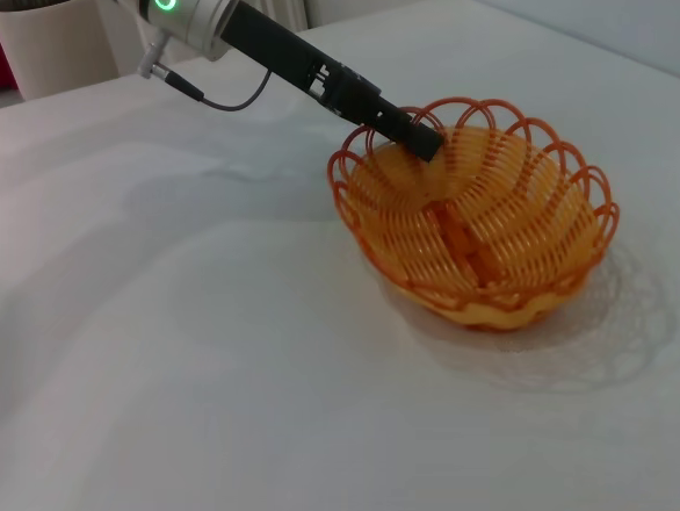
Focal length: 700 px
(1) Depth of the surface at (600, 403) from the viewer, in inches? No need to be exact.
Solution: I'd estimate 12 inches.
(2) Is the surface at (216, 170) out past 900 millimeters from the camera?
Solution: no
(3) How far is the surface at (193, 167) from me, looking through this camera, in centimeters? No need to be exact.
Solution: Roughly 53 centimeters from the viewpoint.
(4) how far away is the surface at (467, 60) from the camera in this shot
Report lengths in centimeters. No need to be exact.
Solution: Its depth is about 64 centimeters.
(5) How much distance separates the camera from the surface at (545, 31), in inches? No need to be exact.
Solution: Roughly 26 inches from the viewpoint.
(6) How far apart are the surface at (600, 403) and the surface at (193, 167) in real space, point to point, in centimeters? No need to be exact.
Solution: Looks like 35 centimeters.
